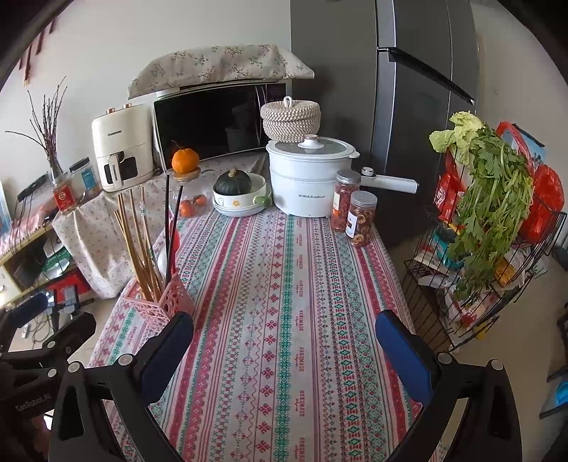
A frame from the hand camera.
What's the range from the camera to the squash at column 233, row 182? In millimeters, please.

Relative to the camera, the squash at column 233, row 182 sits at a depth of 544 mm.

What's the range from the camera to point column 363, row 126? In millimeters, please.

Relative to the camera, point column 363, row 126 sits at a depth of 603 mm.

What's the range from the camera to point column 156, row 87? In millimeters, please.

Relative to the camera, point column 156, row 87 sits at a depth of 396 mm.

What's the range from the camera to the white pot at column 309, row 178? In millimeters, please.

Relative to the camera, the white pot at column 309, row 178 sits at a depth of 483 mm.

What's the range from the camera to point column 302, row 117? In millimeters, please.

Relative to the camera, point column 302, row 117 sits at a depth of 470 mm.

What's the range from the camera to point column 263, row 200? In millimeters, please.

Relative to the camera, point column 263, row 200 sits at a depth of 528 mm.

